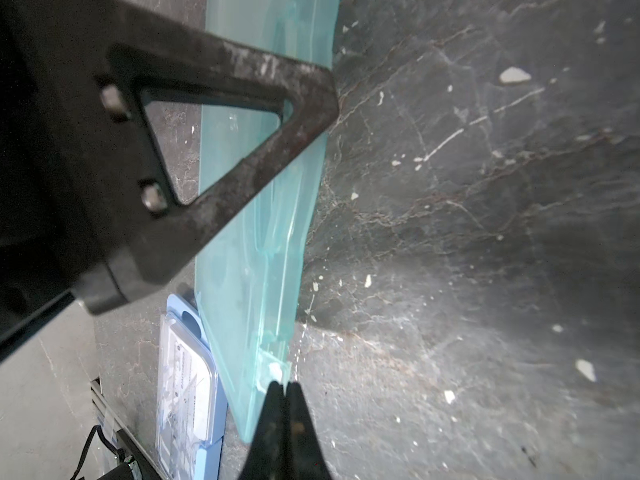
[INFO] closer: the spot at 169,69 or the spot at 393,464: The spot at 169,69.
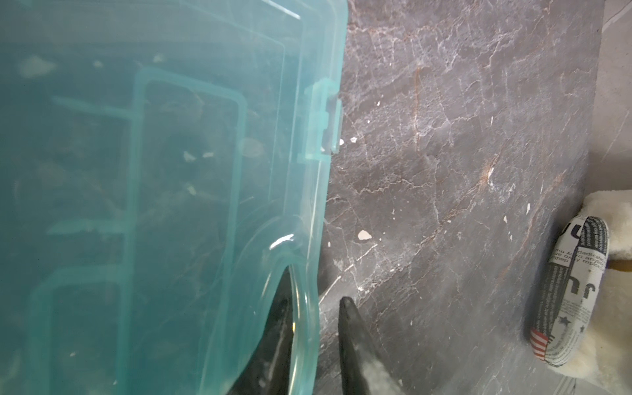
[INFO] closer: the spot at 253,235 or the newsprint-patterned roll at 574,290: The spot at 253,235.
